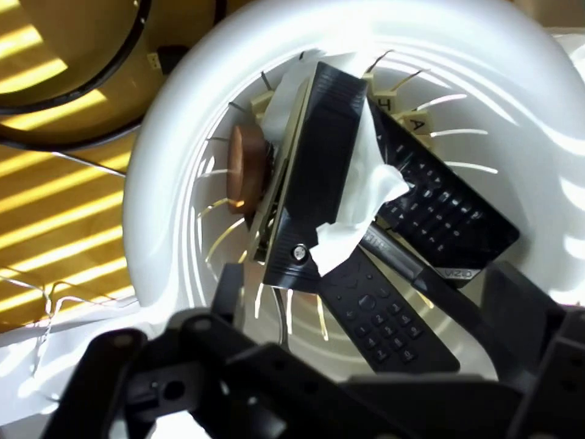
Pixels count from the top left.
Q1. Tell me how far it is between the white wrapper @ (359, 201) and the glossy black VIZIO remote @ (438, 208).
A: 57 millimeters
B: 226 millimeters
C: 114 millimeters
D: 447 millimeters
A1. A: 57 millimeters

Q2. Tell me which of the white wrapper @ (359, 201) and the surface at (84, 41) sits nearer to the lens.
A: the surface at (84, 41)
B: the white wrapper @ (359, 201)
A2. B: the white wrapper @ (359, 201)

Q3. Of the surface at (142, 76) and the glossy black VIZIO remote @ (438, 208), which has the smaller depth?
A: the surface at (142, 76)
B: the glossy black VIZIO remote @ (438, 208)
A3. B: the glossy black VIZIO remote @ (438, 208)

